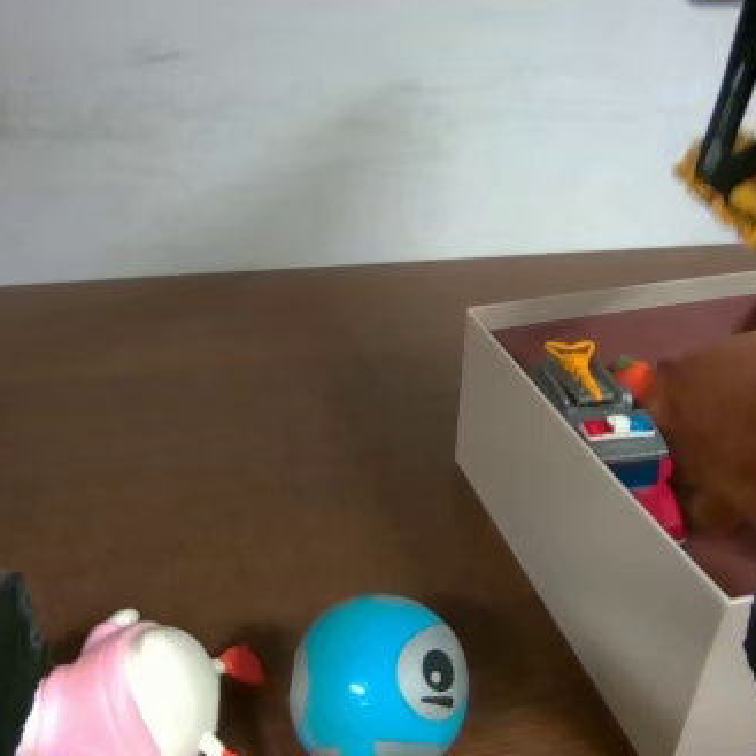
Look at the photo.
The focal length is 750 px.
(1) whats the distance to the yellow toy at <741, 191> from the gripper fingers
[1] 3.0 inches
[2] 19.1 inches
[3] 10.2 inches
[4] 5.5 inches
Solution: [3]
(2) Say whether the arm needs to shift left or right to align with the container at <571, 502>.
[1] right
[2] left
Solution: [1]
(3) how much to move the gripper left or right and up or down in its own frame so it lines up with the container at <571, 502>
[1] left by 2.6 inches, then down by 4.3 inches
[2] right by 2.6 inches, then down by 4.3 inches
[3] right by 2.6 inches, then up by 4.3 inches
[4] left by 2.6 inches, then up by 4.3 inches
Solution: [2]
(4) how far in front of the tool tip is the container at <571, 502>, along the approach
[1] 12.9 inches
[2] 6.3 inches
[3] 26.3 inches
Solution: [2]
